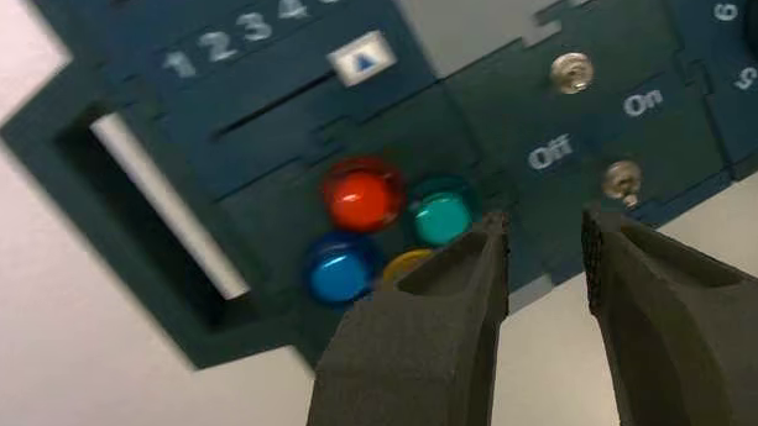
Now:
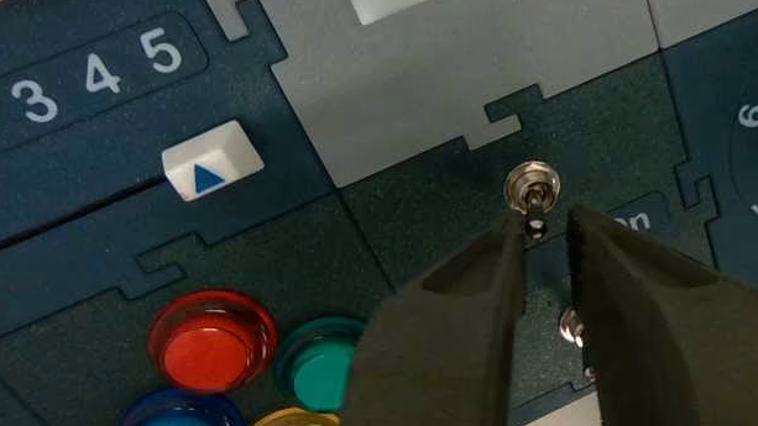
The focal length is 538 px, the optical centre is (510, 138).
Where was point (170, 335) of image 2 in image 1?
[335, 191]
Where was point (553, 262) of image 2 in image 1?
[593, 130]
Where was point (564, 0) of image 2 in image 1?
out of view
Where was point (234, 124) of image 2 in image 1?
[377, 31]
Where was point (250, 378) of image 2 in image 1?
[389, 222]
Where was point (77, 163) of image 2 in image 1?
[278, 67]
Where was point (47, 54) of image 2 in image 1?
out of view
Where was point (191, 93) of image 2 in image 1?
[348, 15]
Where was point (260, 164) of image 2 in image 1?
[395, 59]
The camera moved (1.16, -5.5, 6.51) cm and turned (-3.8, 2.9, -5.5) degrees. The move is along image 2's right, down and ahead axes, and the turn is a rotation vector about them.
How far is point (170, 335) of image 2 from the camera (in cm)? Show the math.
Same point in image 1: (335, 191)
Lens distortion: small
With the camera's turn undone = (335, 191) rotated by (3.8, -2.9, 5.5) degrees = (302, 137)
Shift in y = 137 - 335 = -198 px
Pixels from centre = 137 - 138 = -1 px
Depth = (focal length * move down - pixels from centre * move ahead) / shift = (538 * (-5.5) - (-1) * 6.51) / (-198) = (-2959 - (-6.51)) / (-198) = -2952.49 / (-198) = 14.9 cm
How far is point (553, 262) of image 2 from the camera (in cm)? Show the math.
Same point in image 1: (593, 130)
Lens distortion: small
With the camera's turn undone = (593, 130) rotated by (3.8, -2.9, 5.5) degrees = (568, 101)
Shift in y = 101 - 262 = -161 px
Pixels from centre = 101 - 138 = -37 px
Depth = (focal length * move down - pixels from centre * move ahead) / shift = (538 * (-5.5) - (-37) * 6.51) / (-161) = (-2959 - (-240.87)) / (-161) = -2718.13 / (-161) = 16.9 cm
